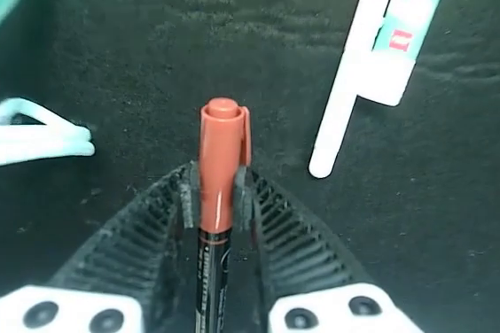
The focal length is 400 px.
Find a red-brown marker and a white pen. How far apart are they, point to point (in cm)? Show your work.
Red-brown marker: at (217, 165), depth ≈ 13.3 cm
White pen: at (361, 68), depth ≈ 21.2 cm
Difference in the image plane ≈ 8.4 cm
Depth difference = 21.2 - 13.3 = 7.9 cm
Straight-line distance = √(difference in the image plane² + depth difference²) = √(8.4² + 7.9²) = 11.5 cm
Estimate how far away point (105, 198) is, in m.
0.223
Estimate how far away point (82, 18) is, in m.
0.206
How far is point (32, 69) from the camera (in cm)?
21.0
